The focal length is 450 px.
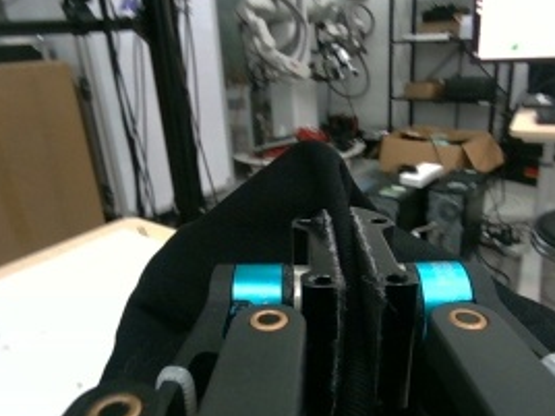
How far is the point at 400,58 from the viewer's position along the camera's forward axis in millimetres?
3309

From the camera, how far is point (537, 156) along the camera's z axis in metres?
2.547

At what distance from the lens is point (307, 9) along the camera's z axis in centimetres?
310.3

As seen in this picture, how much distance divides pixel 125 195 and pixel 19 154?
19.15 inches

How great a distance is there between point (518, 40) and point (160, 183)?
1.638 meters

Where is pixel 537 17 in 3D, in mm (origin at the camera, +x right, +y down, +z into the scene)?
(847, -621, 1449)

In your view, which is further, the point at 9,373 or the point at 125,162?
the point at 125,162

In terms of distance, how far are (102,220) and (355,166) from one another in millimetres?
1825

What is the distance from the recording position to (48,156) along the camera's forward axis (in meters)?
1.932

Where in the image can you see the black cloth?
[268,214]

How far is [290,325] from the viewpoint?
0.068 meters

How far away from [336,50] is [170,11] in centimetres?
190.9

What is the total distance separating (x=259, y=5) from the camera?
288.9 cm

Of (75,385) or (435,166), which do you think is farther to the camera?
(435,166)

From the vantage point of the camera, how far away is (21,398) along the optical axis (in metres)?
0.417

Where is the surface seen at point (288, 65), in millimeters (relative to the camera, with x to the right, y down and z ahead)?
(77, -924, 2946)

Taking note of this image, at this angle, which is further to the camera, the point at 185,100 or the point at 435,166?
the point at 435,166

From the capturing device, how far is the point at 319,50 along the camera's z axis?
10.542 ft
